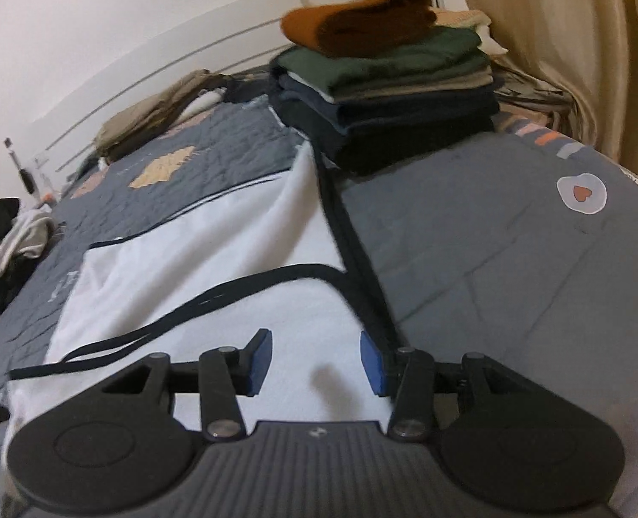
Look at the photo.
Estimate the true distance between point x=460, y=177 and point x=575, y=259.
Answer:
Around 17.1 centimetres
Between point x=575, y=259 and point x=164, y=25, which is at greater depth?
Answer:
Point x=164, y=25
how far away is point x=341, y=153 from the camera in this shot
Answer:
Around 37.3 centimetres
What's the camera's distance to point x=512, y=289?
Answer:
Around 21.0 centimetres
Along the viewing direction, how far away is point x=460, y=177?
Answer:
Around 33.6 centimetres
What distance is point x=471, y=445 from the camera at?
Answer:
Around 4.7 centimetres
